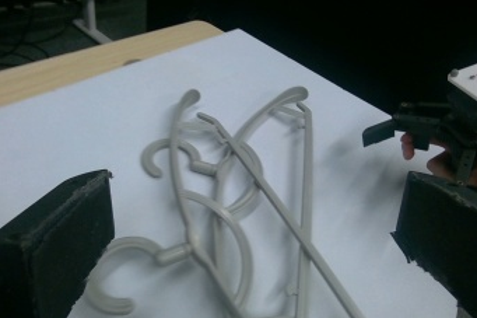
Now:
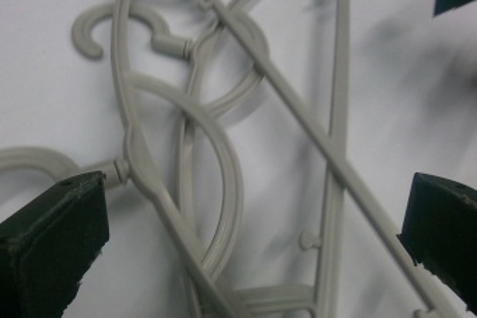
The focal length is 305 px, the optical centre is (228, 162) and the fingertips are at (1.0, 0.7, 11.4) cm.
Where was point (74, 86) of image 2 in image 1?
[147, 195]
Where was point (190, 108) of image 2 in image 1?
[217, 209]
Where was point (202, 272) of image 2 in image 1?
[234, 305]
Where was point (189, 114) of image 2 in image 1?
[216, 213]
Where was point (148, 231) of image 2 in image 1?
[199, 287]
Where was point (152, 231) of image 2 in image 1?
[201, 287]
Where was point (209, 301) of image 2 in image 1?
out of view
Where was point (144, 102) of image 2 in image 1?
[189, 205]
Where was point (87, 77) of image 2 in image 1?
[154, 189]
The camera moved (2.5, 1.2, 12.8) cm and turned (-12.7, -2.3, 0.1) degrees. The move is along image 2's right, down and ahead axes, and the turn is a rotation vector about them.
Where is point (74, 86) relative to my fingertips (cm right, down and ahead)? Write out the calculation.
In image 1: (147, 195)
Lens distortion: small
With the camera's turn undone = (147, 195) rotated by (12.7, 2.3, -0.1) degrees = (160, 127)
Shift in x = 160 − 74 = 86 px
Pixels from centre = 160 − 228 = -68 px
Depth = (focal length × move right − pixels from centre × move ahead) ÷ shift = (305 × 2.5 − (-68) × 12.8) ÷ 86 = (762.5 − (-870.4)) ÷ 86 = 1632.9 ÷ 86 = 19.0 cm
Right of the camera = (x − centre x) × depth ÷ focal length = (74 − 228) × 19.0 ÷ 305 = -9.6 cm
Down from the camera = (y − centre y) × depth ÷ focal length = (86 − 162) × 19.0 ÷ 305 = -4.7 cm
From the fingertips = (right, down, depth) − fingertips = (-9.6, -4.7, 19.0) − (1.0, 0.7, 11.4) = (-10.6, -5.4, 7.6) cm
Would closing now pinch that exact spot? no
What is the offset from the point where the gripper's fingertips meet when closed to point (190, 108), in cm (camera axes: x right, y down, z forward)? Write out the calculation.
In image 1: (217, 209)
Lens distortion: small
With the camera's turn undone = (217, 209) rotated by (12.7, 2.3, -0.1) degrees = (229, 141)
Shift in x = 229 − 190 = 39 px
Pixels from centre = 229 − 228 = 1 px
Depth = (focal length × move right − pixels from centre × move ahead) ÷ shift = (305 × 2.5 − 1 × 12.8) ÷ 39 = (762.5 − 12.8) ÷ 39 = 749.7 ÷ 39 = 19.2 cm
Right of the camera = (x − centre x) × depth ÷ focal length = (190 − 228) × 19.2 ÷ 305 = -2.4 cm
Down from the camera = (y − centre y) × depth ÷ focal length = (108 − 162) × 19.2 ÷ 305 = -3.4 cm
From the fingertips = (right, down, depth) − fingertips = (-2.4, -3.4, 19.2) − (1.0, 0.7, 11.4) = (-3.4, -4.1, 7.8) cm
Would closing now pinch that exact spot? no
